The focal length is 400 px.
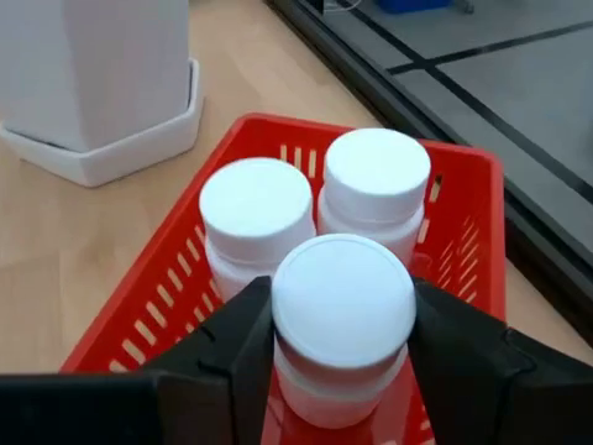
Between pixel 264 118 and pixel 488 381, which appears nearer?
pixel 488 381

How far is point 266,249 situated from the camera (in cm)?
11.8

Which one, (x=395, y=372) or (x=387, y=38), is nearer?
(x=395, y=372)

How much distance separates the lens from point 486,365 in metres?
0.064

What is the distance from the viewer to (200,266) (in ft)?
0.516

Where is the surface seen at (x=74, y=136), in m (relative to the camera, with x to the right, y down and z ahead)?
(-0.118, -0.046, 0.214)

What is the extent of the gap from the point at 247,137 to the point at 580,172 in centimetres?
160.7

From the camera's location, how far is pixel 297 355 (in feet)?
0.291

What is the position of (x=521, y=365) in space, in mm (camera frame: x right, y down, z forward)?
(34, 22, 60)

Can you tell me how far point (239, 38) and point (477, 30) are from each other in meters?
2.256

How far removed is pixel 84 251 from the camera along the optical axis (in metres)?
0.206

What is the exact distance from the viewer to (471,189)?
16.7 centimetres

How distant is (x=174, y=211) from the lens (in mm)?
144

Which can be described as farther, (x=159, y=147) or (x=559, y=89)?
(x=559, y=89)

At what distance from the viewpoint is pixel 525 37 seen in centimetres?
209.6

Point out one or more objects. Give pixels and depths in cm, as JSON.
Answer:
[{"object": "cap", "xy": [342, 300], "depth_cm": 9.2}]

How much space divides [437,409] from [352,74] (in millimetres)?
248

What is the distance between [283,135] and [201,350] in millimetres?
125
